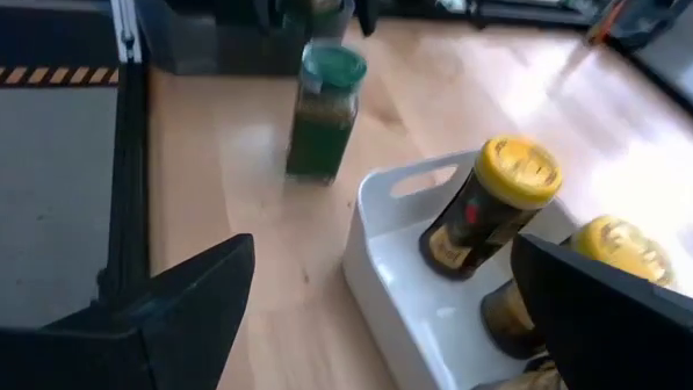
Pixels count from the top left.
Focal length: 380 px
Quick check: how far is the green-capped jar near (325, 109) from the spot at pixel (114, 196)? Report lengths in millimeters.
166 mm
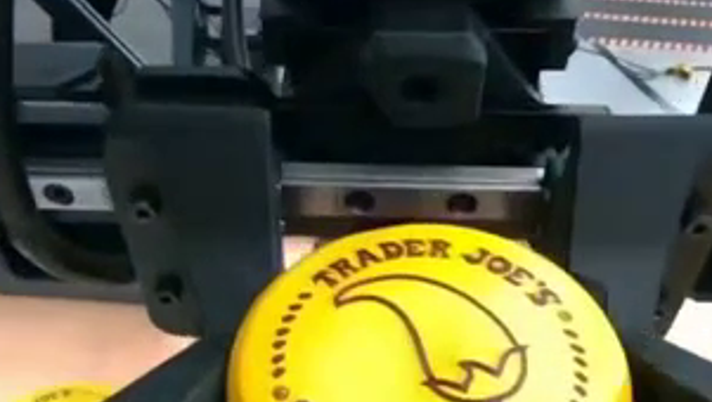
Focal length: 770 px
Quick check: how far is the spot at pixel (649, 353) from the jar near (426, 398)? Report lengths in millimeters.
31 mm
